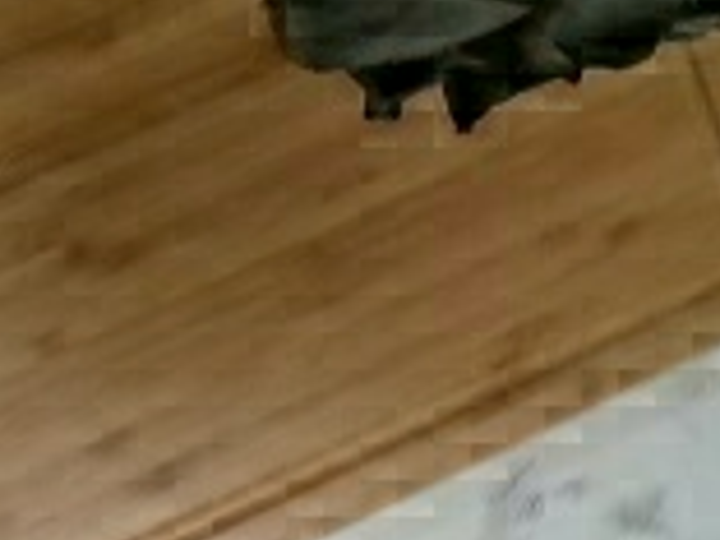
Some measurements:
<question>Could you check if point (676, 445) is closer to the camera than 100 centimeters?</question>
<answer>Yes</answer>
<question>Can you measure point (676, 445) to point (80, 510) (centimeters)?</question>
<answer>19.0 centimeters</answer>
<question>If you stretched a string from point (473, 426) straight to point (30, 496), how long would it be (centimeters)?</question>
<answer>13.6 centimeters</answer>
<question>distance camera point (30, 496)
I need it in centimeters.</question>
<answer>41.4 centimeters</answer>
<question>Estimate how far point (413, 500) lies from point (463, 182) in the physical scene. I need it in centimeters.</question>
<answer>10.0 centimeters</answer>
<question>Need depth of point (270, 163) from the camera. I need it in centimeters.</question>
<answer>44.2 centimeters</answer>
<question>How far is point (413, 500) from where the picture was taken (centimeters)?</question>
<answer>44.8 centimeters</answer>
